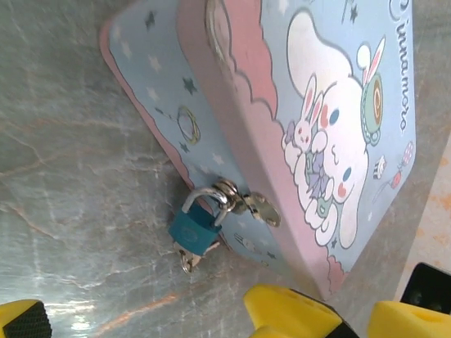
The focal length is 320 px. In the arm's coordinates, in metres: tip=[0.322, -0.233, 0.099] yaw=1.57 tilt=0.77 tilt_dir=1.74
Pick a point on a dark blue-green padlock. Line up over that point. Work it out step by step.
Dark blue-green padlock: at (195, 229)
Spot straight below the gripper: (84, 229)
Error right in the picture ≈ 0.046 m
Error up in the picture ≈ -0.006 m
Picture right, in the arm's axes = (cos(yaw), sin(yaw)) = (cos(1.57), sin(1.57)) = (0.001, 1.000)
Picture up, in the arm's axes = (-sin(yaw), cos(yaw)) = (-1.000, 0.001)
Move = error right * picture right + error up * picture up = 0.046 * (0.001, 1.000) + (-0.006) * (-1.000, 0.001) = (0.006, 0.046) m
New position = tip + move = (0.322, -0.233) + (0.006, 0.046) = (0.328, -0.187) m
Length of the move = sqrt(0.006^2 + 0.046^2) = 0.046 m
Lined up before the move (within 0.02 m)? 0.046 >= 0.02, so no
